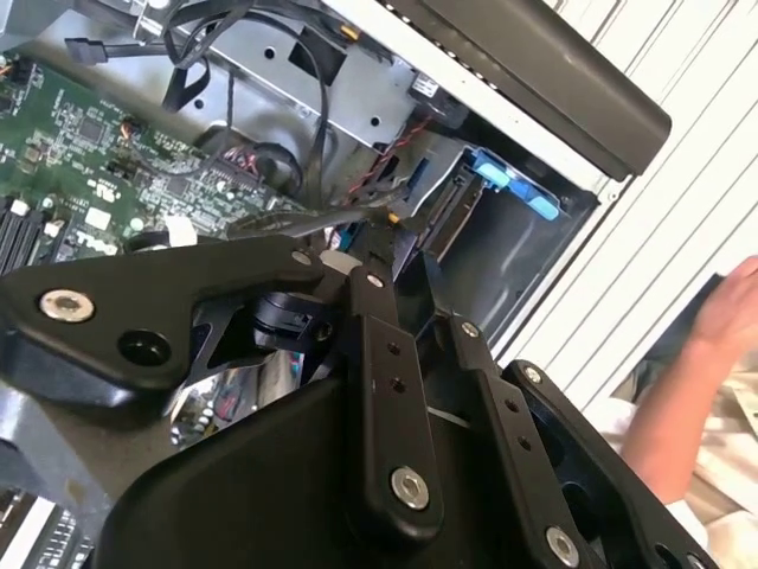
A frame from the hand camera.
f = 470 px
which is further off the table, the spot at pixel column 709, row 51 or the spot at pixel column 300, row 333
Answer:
spot at pixel column 300, row 333
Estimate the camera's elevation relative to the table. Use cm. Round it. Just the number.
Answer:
35
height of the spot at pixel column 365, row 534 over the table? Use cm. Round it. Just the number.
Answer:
31
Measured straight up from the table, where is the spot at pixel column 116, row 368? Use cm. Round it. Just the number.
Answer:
29
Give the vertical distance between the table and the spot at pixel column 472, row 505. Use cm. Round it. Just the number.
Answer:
30
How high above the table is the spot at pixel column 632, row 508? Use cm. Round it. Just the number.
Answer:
30
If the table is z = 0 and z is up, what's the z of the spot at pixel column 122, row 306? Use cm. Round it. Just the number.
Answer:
28
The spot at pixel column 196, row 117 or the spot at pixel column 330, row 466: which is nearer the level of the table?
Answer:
spot at pixel column 196, row 117
